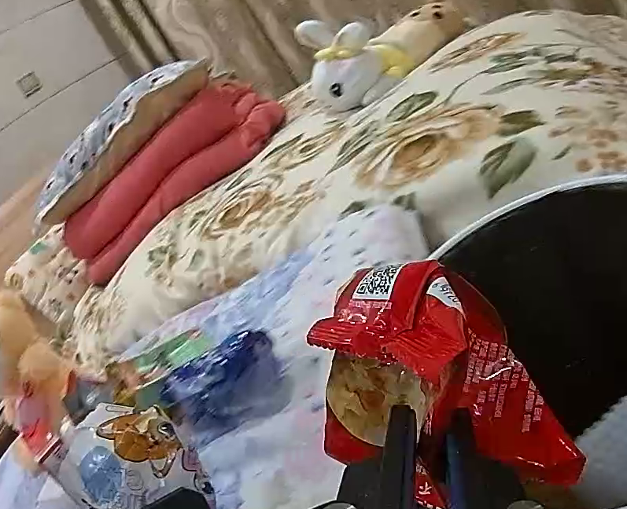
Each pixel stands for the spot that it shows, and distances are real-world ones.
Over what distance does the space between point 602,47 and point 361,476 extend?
791mm

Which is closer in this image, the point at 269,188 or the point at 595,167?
the point at 595,167

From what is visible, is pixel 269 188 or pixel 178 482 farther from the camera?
pixel 269 188

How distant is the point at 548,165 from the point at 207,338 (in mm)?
340

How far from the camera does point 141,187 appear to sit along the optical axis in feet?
3.49

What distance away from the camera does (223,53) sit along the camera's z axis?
1.73 m

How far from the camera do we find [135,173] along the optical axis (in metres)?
1.06

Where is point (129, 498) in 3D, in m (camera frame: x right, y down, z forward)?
(-0.077, 0.090, 0.162)

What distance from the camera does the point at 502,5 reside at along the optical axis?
1.25 meters

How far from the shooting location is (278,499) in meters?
0.25

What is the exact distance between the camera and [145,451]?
0.576 ft

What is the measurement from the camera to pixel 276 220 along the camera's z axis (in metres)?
0.67

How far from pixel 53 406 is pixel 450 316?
1.987ft

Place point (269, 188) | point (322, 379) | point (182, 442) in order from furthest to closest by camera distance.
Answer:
point (269, 188) → point (322, 379) → point (182, 442)

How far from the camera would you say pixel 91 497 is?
0.522 ft

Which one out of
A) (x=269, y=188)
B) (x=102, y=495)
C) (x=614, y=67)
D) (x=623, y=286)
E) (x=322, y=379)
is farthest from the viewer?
(x=269, y=188)

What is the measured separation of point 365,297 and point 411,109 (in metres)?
0.50

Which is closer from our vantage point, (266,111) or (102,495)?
(102,495)

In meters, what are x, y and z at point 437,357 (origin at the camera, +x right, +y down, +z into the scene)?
(0.032, 0.027, 0.119)

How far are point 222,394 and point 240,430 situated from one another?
27 millimetres

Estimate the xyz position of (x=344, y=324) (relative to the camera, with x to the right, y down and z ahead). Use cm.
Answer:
(0.9, 2.1, 14.1)

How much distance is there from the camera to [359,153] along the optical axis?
593 millimetres

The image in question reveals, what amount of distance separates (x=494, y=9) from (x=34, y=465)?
154.4 centimetres
